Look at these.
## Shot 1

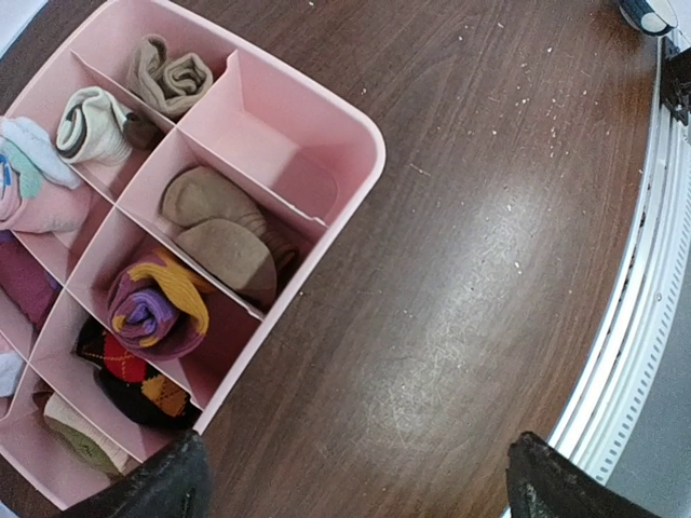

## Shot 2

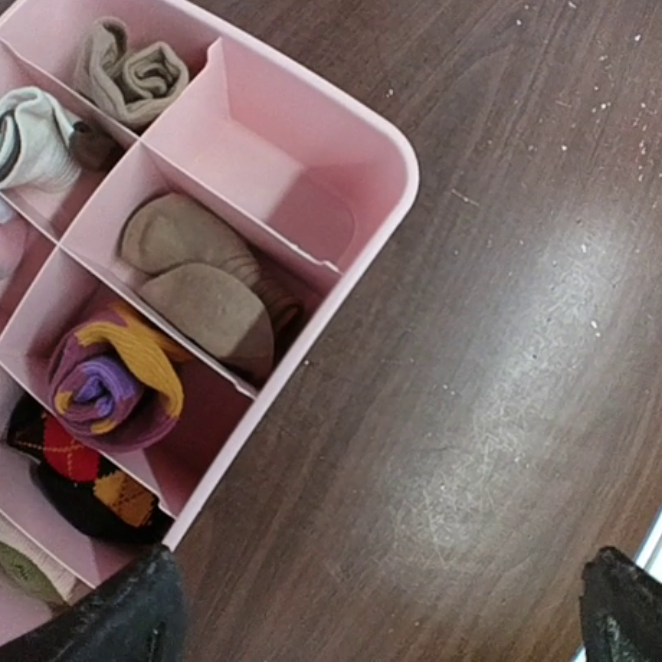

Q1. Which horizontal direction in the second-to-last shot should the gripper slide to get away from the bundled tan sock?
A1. right

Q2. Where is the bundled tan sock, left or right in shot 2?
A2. left

